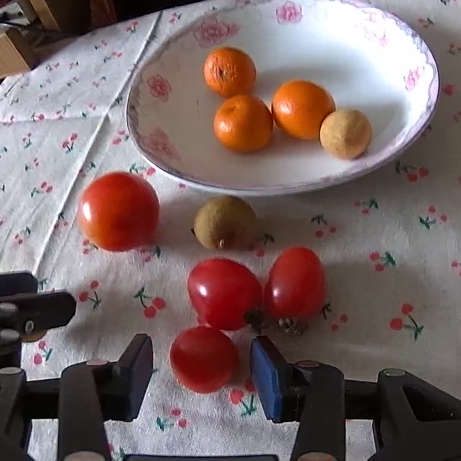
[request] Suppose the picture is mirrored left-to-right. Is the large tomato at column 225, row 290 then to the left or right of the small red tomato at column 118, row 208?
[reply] left
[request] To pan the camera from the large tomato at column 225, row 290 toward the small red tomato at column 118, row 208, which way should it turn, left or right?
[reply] left
